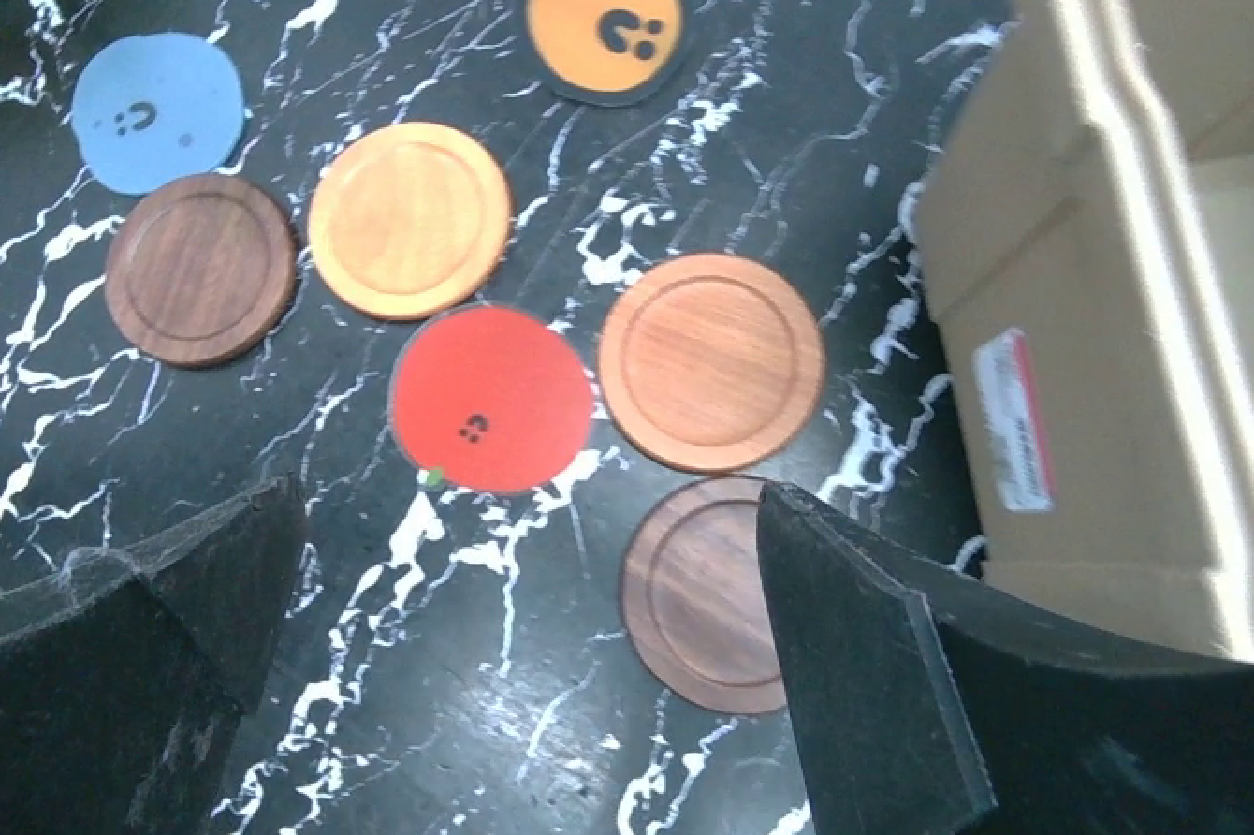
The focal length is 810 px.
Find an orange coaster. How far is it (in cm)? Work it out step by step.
Pixel: (712, 349)
Edges: (604, 397), (817, 326)
Size in the image = √((817 - 604)² + (397 - 326)²) = 225 px
True size ≈ 8.9 cm
Distance = focal length · true size / size in the image = 810 · 8.9 / 225 = 32.0 cm
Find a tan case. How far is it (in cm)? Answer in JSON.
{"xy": [1140, 203], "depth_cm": 15.3}
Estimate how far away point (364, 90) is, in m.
0.373
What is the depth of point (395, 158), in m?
0.358
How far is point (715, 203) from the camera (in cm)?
34.3
